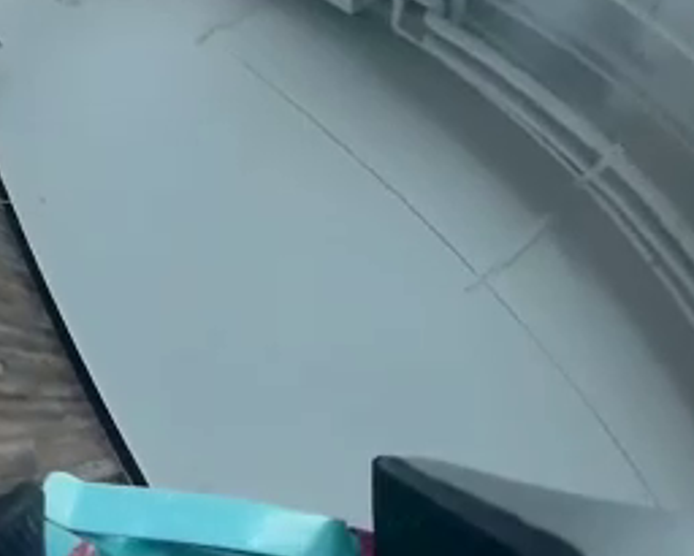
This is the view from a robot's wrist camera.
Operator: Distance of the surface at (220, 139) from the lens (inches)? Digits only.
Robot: 108.4
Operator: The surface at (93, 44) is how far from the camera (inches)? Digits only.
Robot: 122.5
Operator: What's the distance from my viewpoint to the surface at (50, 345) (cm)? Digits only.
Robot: 212.0
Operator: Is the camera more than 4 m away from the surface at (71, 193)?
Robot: no
